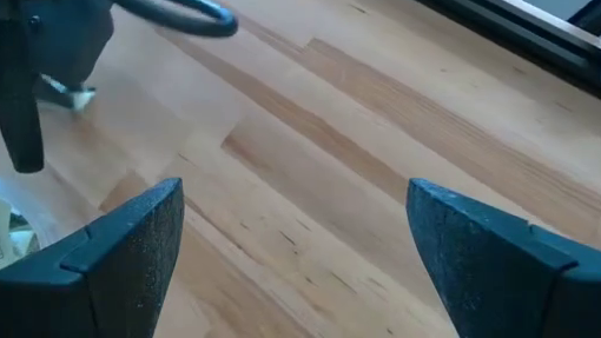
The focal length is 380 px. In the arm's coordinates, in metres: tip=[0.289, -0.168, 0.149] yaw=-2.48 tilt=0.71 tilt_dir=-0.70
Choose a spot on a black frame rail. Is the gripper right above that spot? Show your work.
Black frame rail: pixel (532, 37)
Going straight down, the gripper lands at: (321, 230)
Offset right in the image ~ 0.151 m
Offset up in the image ~ 0.127 m
Image right, in the arm's axes = (cos(yaw), sin(yaw)) = (cos(-2.48), sin(-2.48)) = (-0.789, -0.614)
Image up, in the arm's axes = (-sin(yaw), cos(yaw)) = (0.614, -0.789)
Move = offset right * image right + offset up * image up = 0.151 * (-0.789, -0.614) + 0.127 * (0.614, -0.789) = (-0.041, -0.193) m
Goal = tip + move = (0.289, -0.168) + (-0.041, -0.193) = (0.248, -0.361) m
Length of the move = sqrt((-0.041)**2 + (-0.193)**2) = 0.197 m
Lined up (within 0.02 m)? 0.197 >= 0.02, so no
